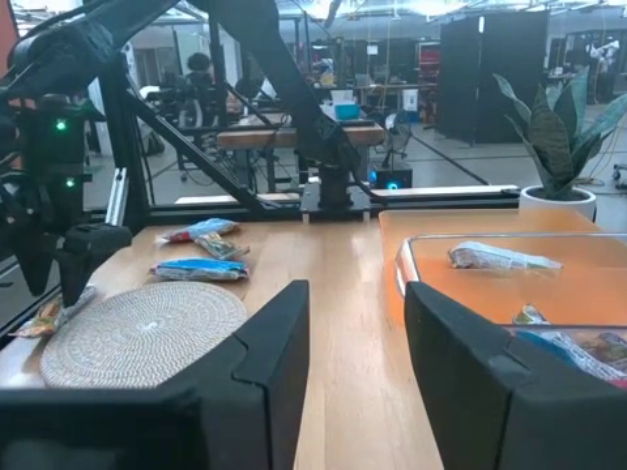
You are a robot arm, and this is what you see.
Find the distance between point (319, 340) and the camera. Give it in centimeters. 41.2 centimeters.
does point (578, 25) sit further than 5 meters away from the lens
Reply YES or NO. NO.
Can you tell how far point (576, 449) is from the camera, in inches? 1.8 inches.
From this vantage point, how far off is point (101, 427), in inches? 1.4 inches.
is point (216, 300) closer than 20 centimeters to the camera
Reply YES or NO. NO.
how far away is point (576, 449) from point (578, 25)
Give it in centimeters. 492.2 centimeters.
